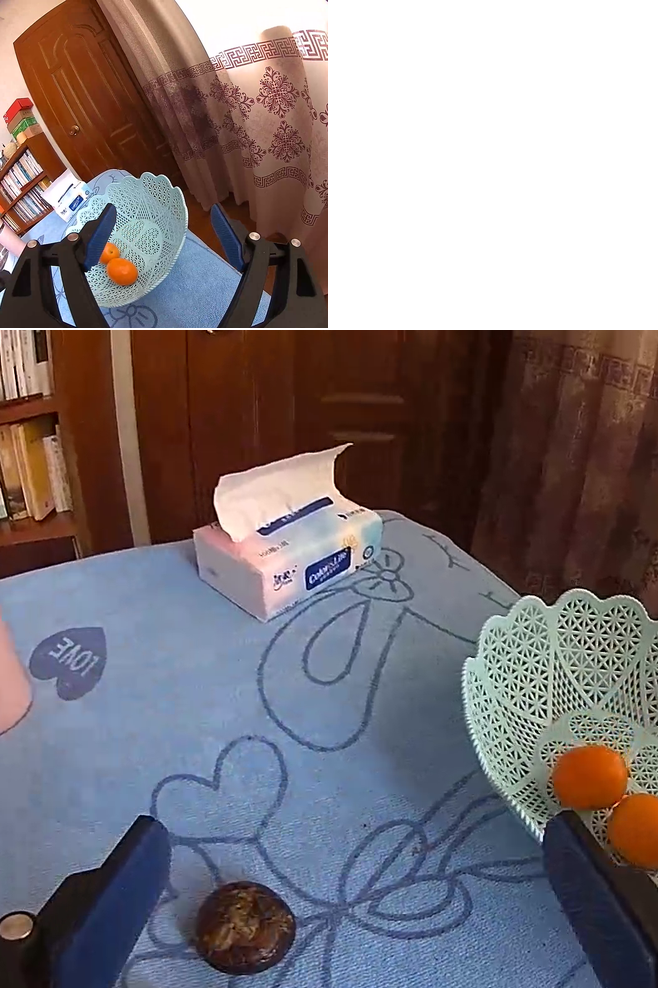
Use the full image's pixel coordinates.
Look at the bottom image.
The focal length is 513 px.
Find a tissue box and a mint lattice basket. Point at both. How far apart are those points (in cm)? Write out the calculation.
Tissue box: at (290, 566), depth ≈ 35.8 cm
Mint lattice basket: at (651, 670), depth ≈ 31.1 cm
Difference across the image ≈ 26.1 cm
Depth difference = 35.8 - 31.1 = 4.7 cm
Straight-line distance = √(difference across the image² + depth difference²) = √(26.1² + 4.7²) = 26.5 cm
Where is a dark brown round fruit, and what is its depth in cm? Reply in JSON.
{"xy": [244, 926], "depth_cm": 18.4}
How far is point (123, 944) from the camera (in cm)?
7.9
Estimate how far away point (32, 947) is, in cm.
6.1
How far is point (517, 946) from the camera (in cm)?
20.3
